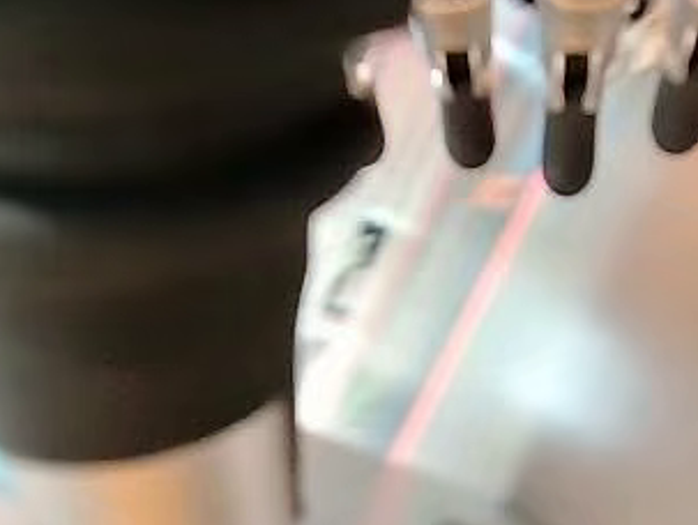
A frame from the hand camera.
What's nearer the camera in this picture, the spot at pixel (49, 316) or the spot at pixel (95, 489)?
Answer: The spot at pixel (49, 316)
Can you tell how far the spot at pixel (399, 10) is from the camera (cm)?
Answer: 11.1 cm
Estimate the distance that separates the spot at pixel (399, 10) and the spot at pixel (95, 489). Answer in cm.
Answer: 12.5 cm
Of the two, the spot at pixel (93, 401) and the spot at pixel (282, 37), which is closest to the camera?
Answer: The spot at pixel (282, 37)
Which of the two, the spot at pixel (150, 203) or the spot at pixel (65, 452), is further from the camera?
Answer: The spot at pixel (65, 452)
